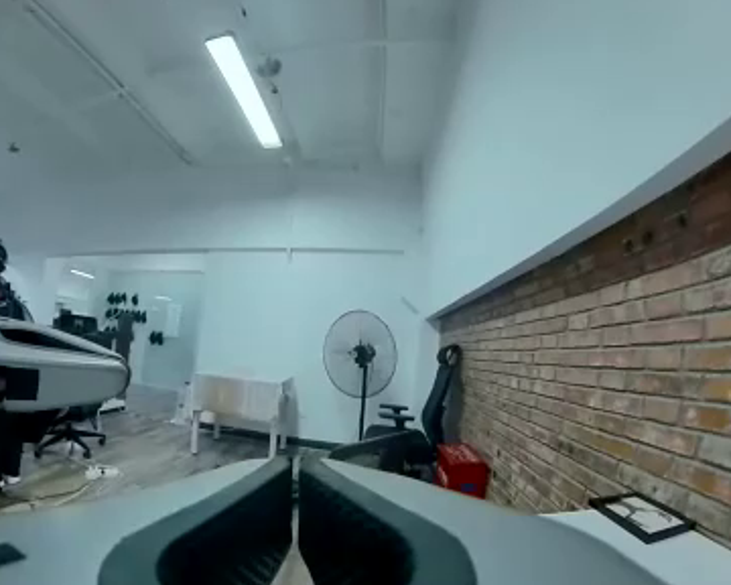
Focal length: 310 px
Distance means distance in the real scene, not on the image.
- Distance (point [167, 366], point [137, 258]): 1.6 metres
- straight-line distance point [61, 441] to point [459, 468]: 3.2 metres
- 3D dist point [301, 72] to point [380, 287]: 2.2 metres
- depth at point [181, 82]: 2.2 metres
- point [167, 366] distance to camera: 3.4 metres
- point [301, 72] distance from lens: 2.3 metres
